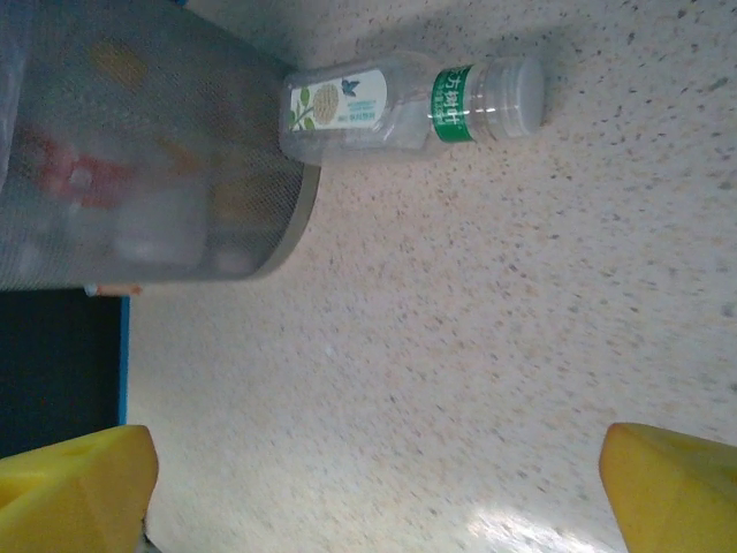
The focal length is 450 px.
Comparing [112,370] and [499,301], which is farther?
[112,370]

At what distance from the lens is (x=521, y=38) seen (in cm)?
25.3

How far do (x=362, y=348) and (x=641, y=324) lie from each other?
18.4cm

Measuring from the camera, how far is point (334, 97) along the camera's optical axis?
0.27m

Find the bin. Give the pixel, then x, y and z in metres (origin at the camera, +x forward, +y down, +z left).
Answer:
(138, 151), at (0.258, -0.075, 0.134)

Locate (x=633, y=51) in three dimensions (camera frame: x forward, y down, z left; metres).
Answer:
(0.214, -0.110, -0.126)

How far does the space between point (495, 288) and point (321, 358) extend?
0.16m

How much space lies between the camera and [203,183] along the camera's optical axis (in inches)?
11.72

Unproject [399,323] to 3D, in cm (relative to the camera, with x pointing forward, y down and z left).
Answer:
(30.8, 2.9, -2.0)

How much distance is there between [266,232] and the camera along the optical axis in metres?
0.36

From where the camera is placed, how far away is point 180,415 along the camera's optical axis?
0.54 m

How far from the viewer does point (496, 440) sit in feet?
0.84

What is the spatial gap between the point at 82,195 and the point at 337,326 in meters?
0.19

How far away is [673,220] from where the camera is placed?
20.0cm

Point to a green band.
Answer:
(451, 104)

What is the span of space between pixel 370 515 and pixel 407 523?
0.03 m

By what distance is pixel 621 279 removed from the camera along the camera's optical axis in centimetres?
21.4

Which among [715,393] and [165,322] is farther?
[165,322]

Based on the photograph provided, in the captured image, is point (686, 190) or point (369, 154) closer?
point (686, 190)
